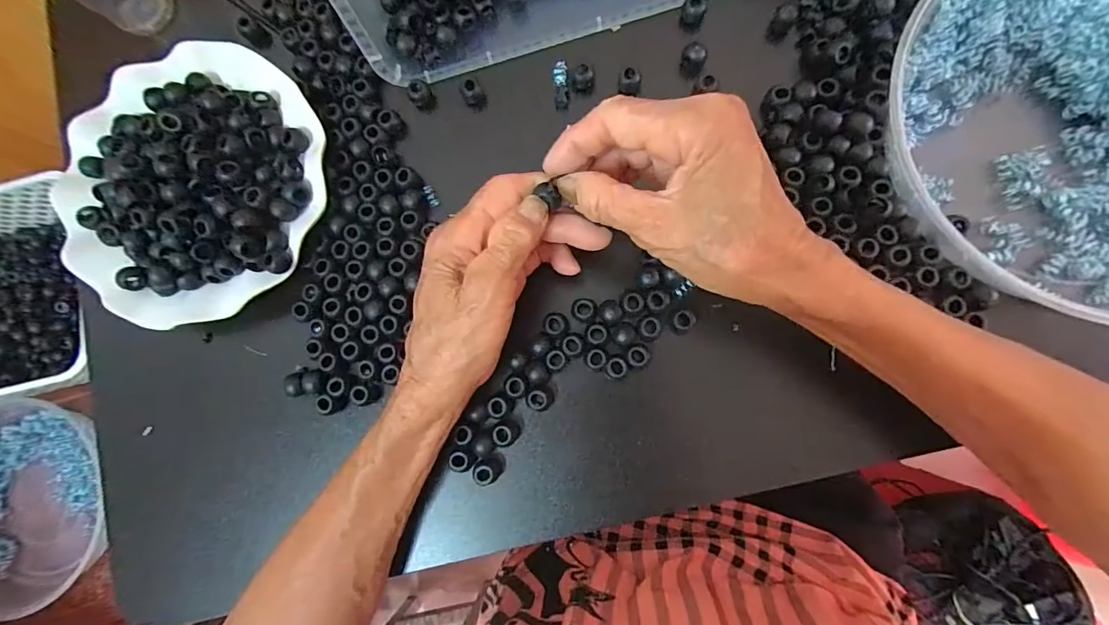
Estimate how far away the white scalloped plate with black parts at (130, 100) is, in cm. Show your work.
Opposite edges: (189, 40), (189, 323)
Real span ≈ 17.8 cm
Apparent span = 323 − 40 = 283 px
Focal length ≈ 470 px
Distance from the camera = focal length × real span / apparent span = 470 × 17.8 / 283 = 29.6 cm
